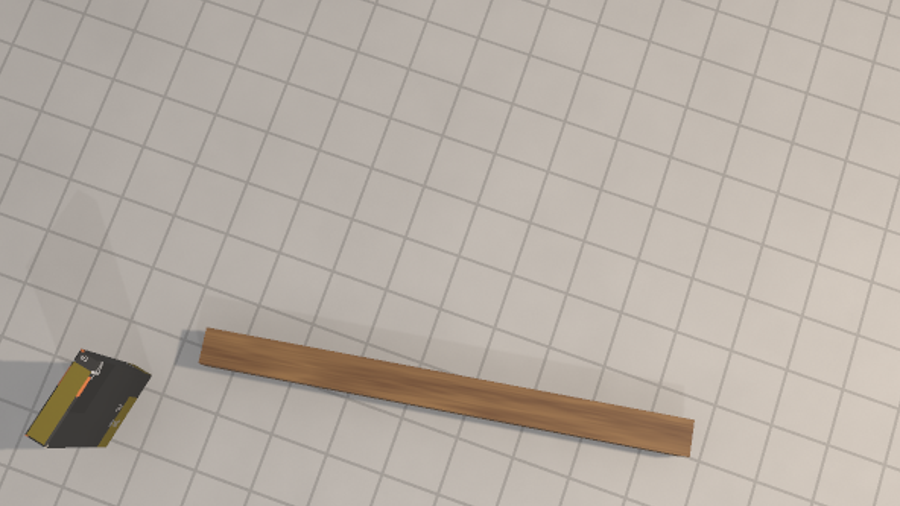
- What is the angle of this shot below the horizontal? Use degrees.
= 78
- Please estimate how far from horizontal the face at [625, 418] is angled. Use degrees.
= 0
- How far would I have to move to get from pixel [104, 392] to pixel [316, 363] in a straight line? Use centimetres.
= 8.9
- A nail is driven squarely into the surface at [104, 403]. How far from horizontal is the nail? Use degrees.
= 0
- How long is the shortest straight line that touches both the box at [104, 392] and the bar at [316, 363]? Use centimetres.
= 2.4
